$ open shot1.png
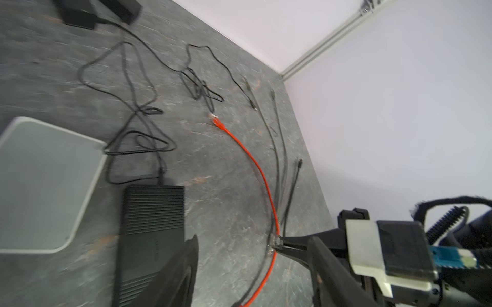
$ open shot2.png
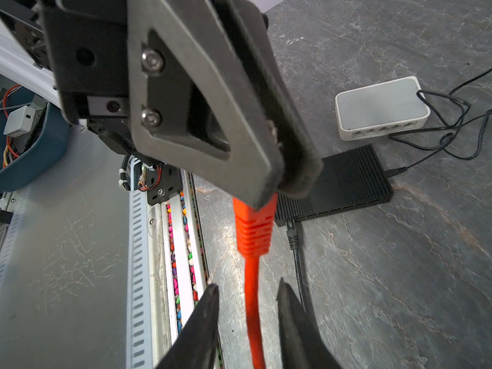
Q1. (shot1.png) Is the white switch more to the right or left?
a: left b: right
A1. a

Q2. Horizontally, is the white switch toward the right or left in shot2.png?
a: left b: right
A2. b

